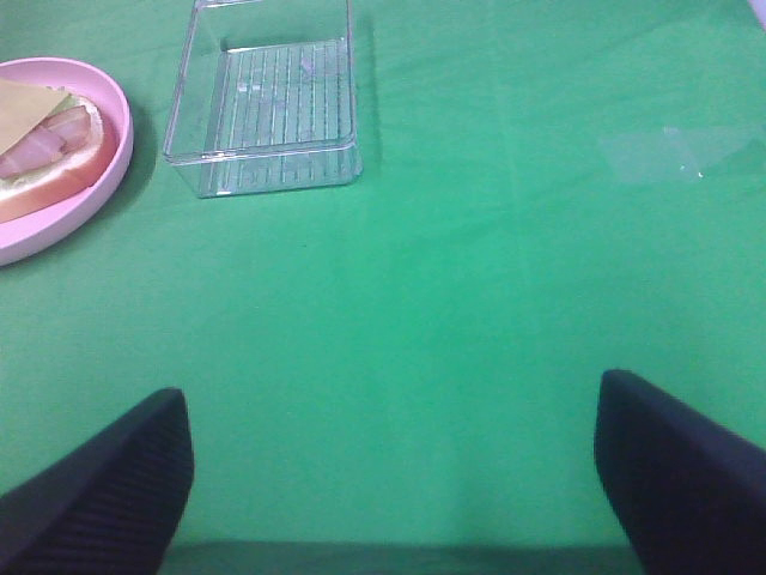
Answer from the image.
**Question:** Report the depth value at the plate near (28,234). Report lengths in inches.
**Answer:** Estimated at 15.6 inches.

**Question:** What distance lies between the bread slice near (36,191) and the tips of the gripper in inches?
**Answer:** approx 16.1 inches

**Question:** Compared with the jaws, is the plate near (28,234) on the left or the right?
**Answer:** Left.

